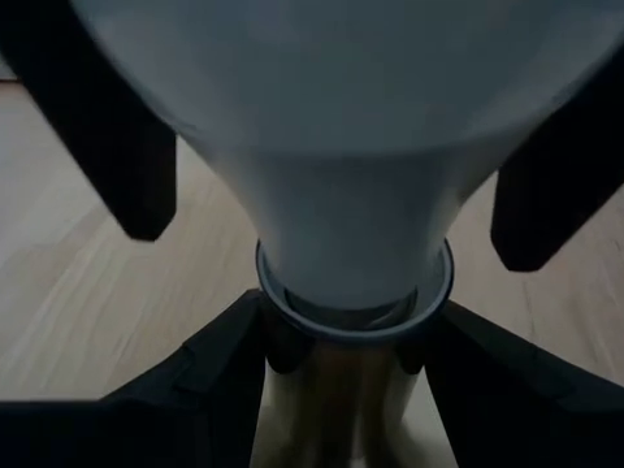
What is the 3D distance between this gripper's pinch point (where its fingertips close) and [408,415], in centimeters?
5.3

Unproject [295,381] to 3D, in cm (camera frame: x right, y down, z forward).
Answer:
(-0.4, 3.4, 9.8)

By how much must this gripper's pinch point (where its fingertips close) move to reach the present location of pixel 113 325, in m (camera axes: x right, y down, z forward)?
(-0.086, 0.016, 0.053)

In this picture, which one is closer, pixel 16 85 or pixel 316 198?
pixel 316 198

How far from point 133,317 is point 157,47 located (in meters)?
0.145

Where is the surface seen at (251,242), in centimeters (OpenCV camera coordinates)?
(-2.8, 0.4, 19.6)

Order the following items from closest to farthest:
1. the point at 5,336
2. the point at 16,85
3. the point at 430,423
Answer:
the point at 430,423, the point at 5,336, the point at 16,85

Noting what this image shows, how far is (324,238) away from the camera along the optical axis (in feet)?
0.191

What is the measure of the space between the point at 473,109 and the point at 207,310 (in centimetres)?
14.7

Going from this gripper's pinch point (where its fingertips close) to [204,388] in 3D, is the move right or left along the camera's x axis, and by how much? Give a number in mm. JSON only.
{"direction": "left", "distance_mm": 23}

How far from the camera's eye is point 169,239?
0.195 m

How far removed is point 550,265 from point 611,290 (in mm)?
24

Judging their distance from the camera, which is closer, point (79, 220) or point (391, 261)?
point (391, 261)

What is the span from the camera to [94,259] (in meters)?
0.186

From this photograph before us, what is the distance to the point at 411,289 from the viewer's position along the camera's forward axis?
0.075m

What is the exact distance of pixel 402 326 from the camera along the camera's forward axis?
0.080 meters

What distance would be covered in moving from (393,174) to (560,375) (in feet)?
0.149

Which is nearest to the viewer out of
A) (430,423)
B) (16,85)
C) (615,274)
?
(430,423)

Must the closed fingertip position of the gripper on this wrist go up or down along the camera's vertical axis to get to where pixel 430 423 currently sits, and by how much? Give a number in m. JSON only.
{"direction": "down", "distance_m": 0.041}

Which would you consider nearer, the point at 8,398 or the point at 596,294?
the point at 8,398

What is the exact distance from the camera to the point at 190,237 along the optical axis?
19.7 centimetres

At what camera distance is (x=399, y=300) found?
7.7 cm

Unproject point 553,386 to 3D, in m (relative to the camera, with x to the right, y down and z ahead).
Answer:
(0.035, 0.022, 0.062)

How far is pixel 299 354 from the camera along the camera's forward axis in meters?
0.088

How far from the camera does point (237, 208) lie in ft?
0.696

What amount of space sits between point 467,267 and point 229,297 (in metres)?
0.102

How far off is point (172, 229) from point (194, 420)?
0.523ft
